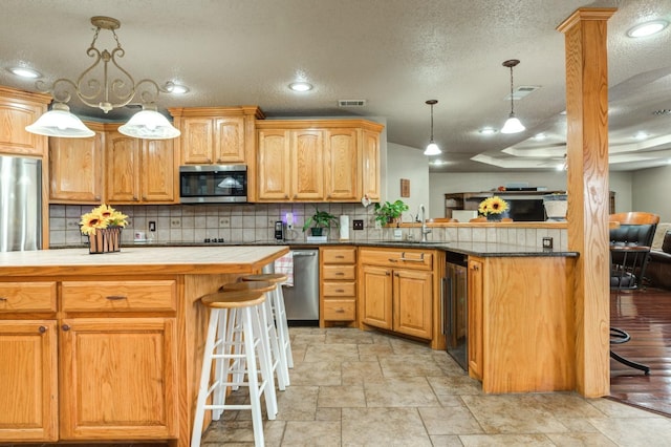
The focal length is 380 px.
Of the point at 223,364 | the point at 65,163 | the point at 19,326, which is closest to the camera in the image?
the point at 19,326

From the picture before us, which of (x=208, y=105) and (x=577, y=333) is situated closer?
(x=577, y=333)

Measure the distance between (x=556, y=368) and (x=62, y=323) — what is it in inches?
105

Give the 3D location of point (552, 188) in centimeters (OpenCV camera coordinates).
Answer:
(562, -91, 983)

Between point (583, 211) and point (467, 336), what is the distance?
1.08 metres

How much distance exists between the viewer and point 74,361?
1.67 metres

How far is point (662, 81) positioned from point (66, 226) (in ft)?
21.2

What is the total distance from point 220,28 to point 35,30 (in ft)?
4.04

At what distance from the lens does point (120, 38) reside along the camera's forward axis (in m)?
2.62

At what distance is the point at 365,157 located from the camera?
4.21m

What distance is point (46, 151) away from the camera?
373 centimetres

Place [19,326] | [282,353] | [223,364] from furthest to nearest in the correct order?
[282,353]
[223,364]
[19,326]

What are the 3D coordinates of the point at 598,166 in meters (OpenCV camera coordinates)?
(1.58, -0.34, 2.28)

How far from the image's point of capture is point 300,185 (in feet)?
13.7

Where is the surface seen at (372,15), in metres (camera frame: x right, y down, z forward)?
(0.23, -1.30, 2.36)

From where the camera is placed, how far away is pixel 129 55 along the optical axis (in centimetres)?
289

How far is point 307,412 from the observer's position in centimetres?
209

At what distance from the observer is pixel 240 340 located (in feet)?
8.15

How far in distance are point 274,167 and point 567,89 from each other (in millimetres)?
2799

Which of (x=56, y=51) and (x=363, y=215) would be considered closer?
(x=56, y=51)

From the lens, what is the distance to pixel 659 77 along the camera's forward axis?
352 centimetres

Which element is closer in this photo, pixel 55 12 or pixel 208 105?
pixel 55 12

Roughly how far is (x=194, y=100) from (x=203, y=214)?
4.36ft
